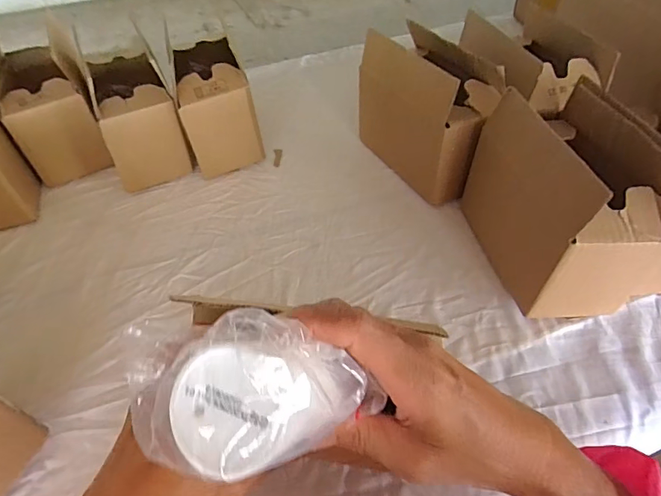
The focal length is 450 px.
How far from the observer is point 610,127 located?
16.41 inches

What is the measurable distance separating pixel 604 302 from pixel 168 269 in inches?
18.40

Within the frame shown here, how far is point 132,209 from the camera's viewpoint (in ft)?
1.90

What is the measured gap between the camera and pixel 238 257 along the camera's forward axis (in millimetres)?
522

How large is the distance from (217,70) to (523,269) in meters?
0.43

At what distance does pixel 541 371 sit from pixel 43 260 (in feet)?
1.85

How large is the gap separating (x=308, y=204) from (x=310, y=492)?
335 millimetres

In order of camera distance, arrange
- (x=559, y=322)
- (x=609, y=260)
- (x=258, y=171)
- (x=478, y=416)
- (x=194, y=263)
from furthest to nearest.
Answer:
1. (x=258, y=171)
2. (x=194, y=263)
3. (x=559, y=322)
4. (x=609, y=260)
5. (x=478, y=416)

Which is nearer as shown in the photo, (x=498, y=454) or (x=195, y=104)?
(x=498, y=454)

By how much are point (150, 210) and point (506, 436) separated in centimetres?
50.5

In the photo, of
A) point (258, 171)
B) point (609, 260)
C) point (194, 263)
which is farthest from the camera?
point (258, 171)

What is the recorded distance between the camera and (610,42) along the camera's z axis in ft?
2.14

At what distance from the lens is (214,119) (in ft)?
1.86

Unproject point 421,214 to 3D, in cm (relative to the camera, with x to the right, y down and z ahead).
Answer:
(11.5, -4.2, 56.5)

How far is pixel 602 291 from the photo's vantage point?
1.403 feet

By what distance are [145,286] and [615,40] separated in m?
0.72

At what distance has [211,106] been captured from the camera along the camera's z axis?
0.55 metres

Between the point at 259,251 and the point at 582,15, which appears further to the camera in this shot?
the point at 582,15

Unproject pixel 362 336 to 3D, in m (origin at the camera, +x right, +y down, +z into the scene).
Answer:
(0.013, 0.036, 0.184)

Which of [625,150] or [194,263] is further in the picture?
[194,263]

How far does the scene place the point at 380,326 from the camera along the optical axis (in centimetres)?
19.1

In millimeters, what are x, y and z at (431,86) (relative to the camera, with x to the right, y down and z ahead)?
(109, -174, 480)

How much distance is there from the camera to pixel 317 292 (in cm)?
48.8
